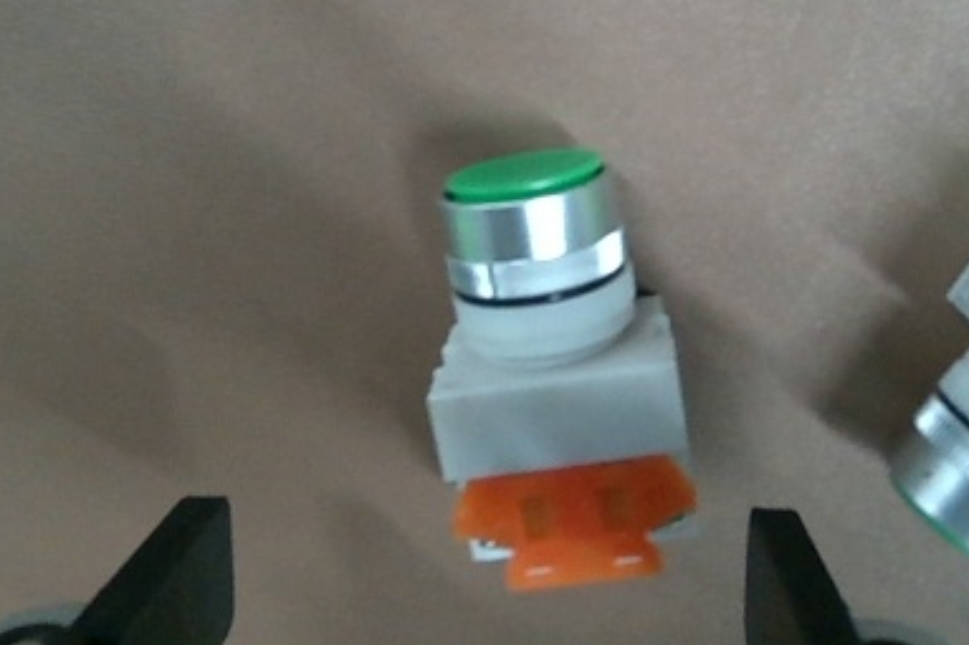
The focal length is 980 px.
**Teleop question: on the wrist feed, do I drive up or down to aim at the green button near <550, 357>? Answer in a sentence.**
Going by the hand-eye camera, the hand must shift toward the green button near <550, 357> up.

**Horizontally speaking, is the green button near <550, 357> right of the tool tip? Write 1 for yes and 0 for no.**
1

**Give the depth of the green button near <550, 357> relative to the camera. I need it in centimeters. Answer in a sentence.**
The green button near <550, 357> is at a depth of 14.2 centimetres.

